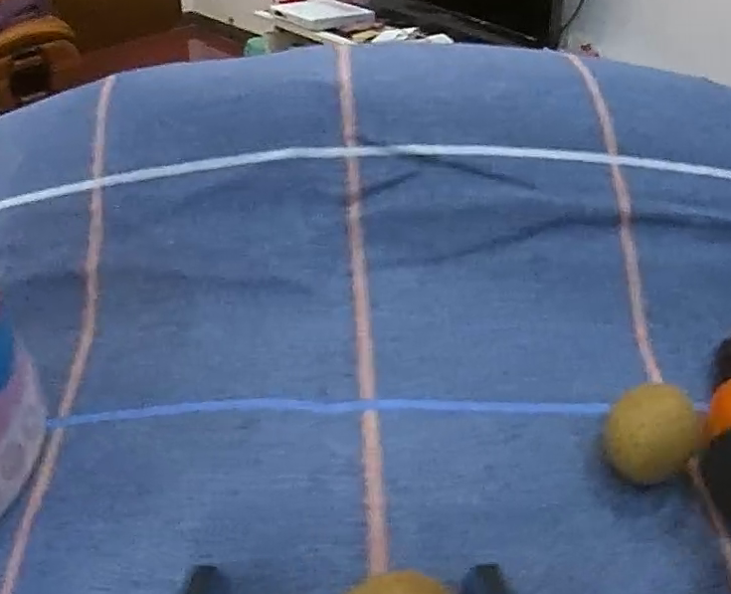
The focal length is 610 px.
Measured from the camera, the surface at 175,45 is 3503 millimeters away.
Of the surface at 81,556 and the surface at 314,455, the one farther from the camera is the surface at 314,455.
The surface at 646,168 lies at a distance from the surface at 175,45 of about 3874 millimeters.
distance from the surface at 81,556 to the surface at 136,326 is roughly 79 millimeters
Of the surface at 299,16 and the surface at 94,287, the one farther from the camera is the surface at 299,16.
